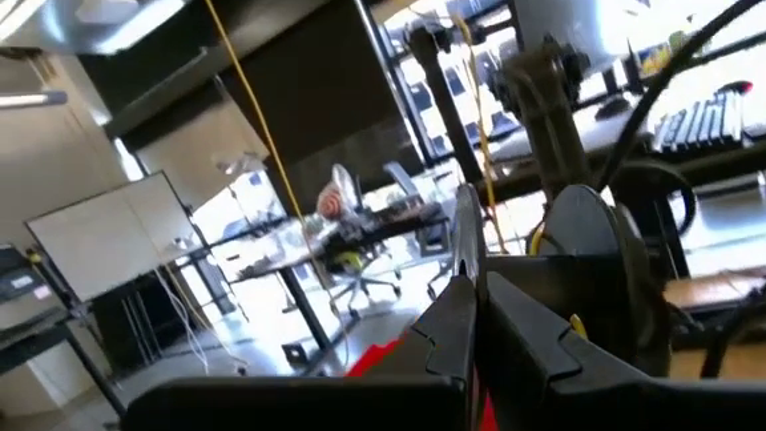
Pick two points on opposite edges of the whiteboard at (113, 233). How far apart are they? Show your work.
Physical size ~ 73.5 cm
Endpoints: (95, 195), (134, 277)
Apparent size = sqrt((134 - 95)**2 + (277 - 195)**2) = 91 px
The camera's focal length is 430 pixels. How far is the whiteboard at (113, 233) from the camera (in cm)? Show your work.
Depth = focal length * physical size / apparent size = 430 * 73.5 / 91 = 347.3 cm
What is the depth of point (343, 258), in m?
3.682
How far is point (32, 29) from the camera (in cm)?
309.8
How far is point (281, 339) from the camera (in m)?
3.574
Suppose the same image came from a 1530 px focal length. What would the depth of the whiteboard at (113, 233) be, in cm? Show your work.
Depth = focal length * physical size / apparent size = 1530 * 73.5 / 91 = 1235.8 cm
